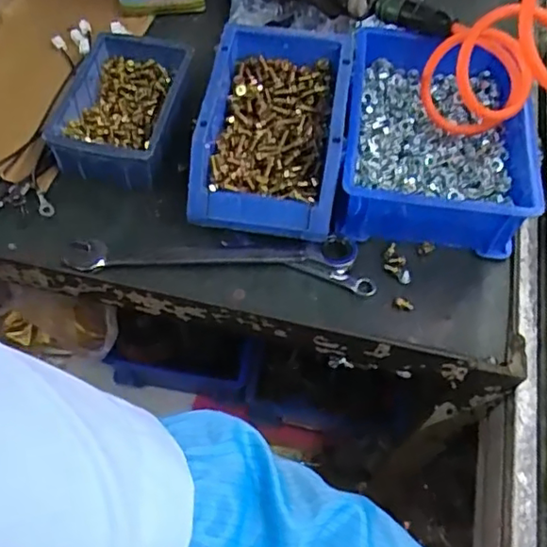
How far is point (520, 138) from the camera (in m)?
0.487
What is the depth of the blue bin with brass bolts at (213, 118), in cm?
51.1
